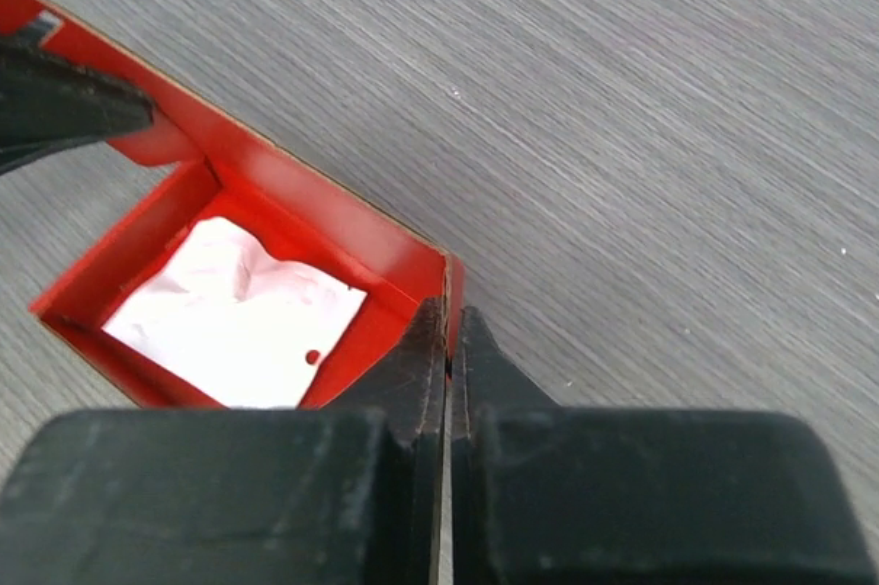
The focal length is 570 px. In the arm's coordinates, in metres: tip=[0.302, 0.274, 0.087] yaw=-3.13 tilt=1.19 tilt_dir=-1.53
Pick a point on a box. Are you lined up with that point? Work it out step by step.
Box: at (230, 174)
Going straight down, the gripper lands at: (463, 352)
Gap right in the picture ≈ -0.089 m
Gap up in the picture ≈ 0.065 m
Picture right, in the arm's axes = (cos(yaw), sin(yaw)) = (cos(-3.13), sin(-3.13)) = (-1.000, -0.012)
Picture up, in the arm's axes = (-sin(yaw), cos(yaw)) = (0.012, -1.000)
Move = gap right × picture right + gap up × picture up = -0.089 × (-1.000, -0.012) + 0.065 × (0.012, -1.000) = (0.090, -0.064) m
New position = tip + move = (0.302, 0.274) + (0.090, -0.064) = (0.392, 0.210) m
Distance to move = √(0.090² + (-0.064)²) = 0.110 m
Lined up (within 0.02 m)? 0.110 ≥ 0.02, so no
